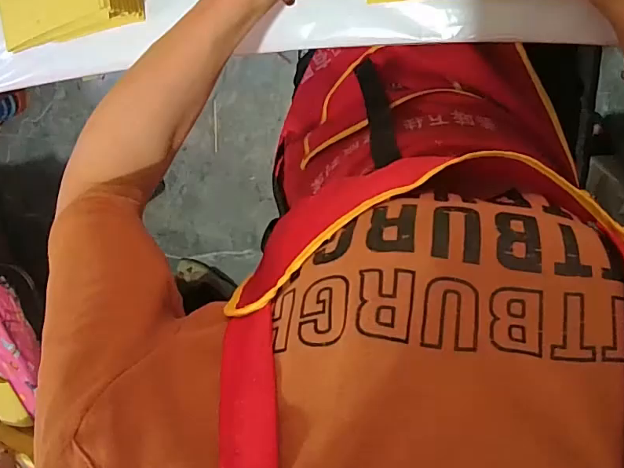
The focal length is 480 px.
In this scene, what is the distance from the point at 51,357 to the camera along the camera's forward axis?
201 mm

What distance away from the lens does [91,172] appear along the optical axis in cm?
30.1

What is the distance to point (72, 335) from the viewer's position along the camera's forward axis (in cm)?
20.8

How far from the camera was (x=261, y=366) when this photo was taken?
195 millimetres

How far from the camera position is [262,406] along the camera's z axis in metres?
0.181

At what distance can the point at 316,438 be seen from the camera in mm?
160

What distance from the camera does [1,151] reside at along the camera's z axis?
1.818m

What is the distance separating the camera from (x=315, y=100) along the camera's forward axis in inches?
24.73

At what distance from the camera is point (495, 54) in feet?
1.423
